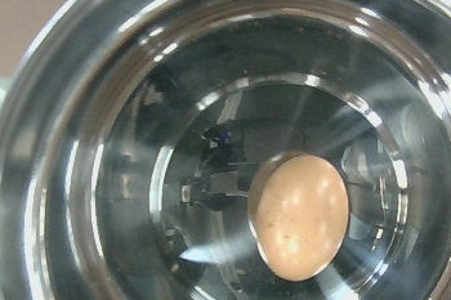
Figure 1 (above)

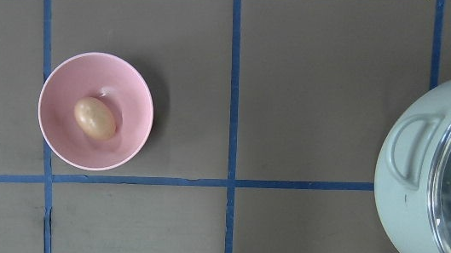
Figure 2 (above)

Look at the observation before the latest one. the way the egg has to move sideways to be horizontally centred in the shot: left.
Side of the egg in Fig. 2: left.
